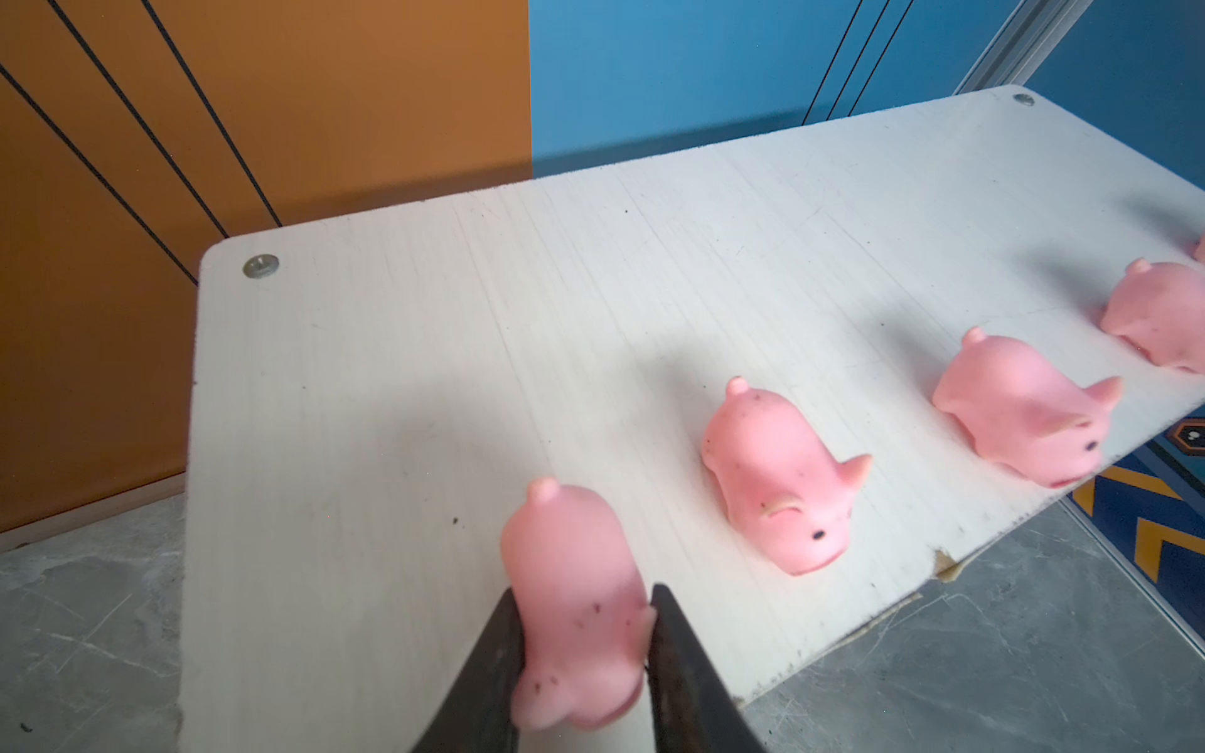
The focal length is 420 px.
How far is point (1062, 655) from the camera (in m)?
0.436
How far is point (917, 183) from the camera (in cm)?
22.6
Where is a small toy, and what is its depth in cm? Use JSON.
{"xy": [587, 615], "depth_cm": 7.9}
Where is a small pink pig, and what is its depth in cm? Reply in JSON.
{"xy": [788, 490], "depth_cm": 10.4}
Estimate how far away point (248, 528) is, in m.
0.113
